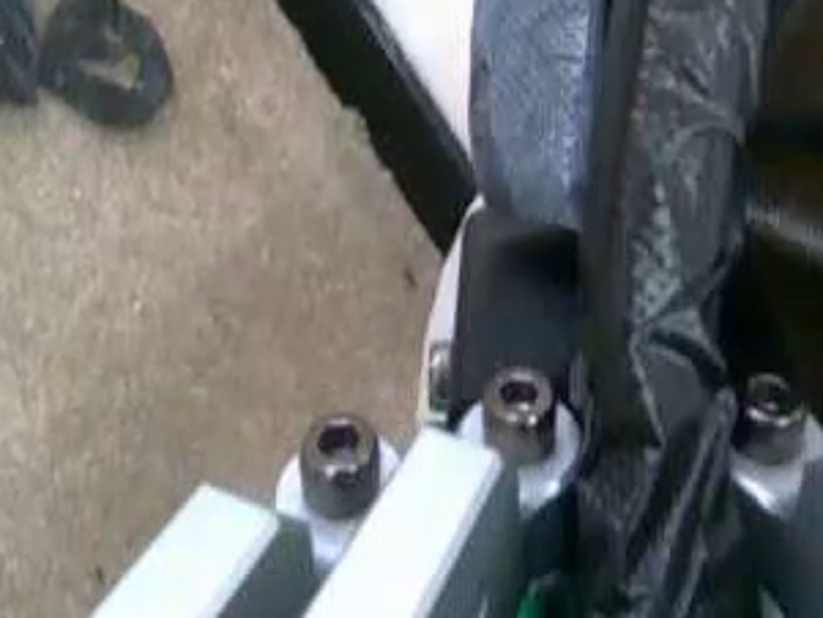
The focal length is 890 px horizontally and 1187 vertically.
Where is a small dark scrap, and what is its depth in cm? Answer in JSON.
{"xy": [108, 64], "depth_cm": 43.7}
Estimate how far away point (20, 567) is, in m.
0.343
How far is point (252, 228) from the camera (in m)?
0.465
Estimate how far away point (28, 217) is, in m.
0.388
